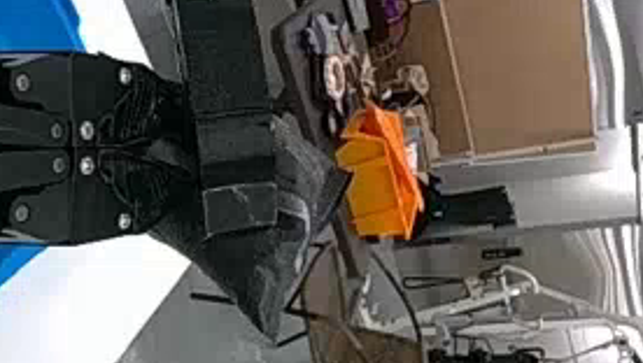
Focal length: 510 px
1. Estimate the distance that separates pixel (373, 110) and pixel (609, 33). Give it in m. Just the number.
3.18
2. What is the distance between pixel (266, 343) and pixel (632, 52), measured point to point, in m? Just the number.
3.35
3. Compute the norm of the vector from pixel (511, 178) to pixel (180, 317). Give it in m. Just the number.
3.74
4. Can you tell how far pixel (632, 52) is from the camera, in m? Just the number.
3.64
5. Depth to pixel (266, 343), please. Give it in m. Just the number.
2.46
